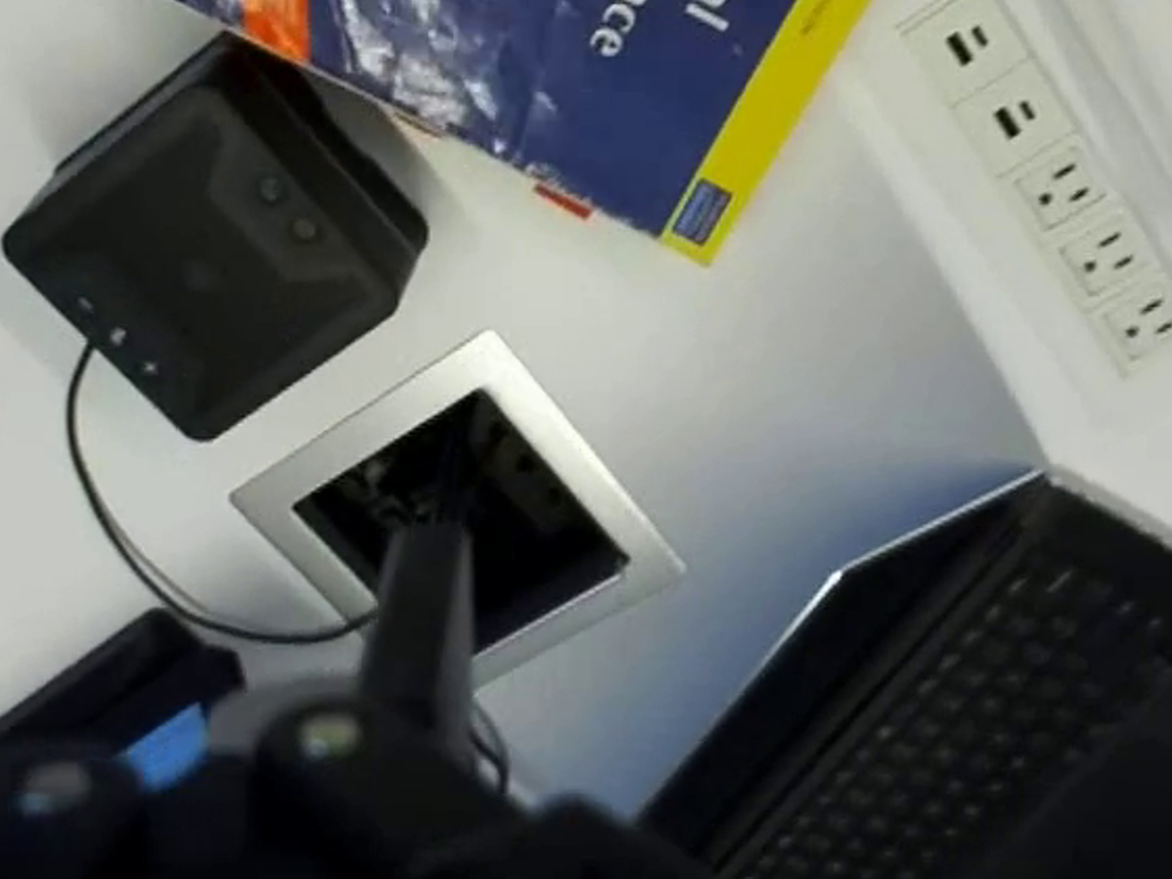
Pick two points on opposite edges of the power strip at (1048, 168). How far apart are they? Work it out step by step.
Actual size ≈ 9.5 cm
Edges: (933, 244), (1126, 119)
Apparent size = √((1126 - 933)² + (244 - 119)²) = 230 px
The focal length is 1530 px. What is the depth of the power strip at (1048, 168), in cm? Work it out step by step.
Depth = focal length · actual size / apparent size = 1530 · 9.5 / 230 = 63.2 cm
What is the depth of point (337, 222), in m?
0.61
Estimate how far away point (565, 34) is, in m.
0.59
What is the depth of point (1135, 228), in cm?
67.1
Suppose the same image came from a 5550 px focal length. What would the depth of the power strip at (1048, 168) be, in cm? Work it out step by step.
Depth = focal length · actual size / apparent size = 5550 · 9.5 / 230 = 229.2 cm
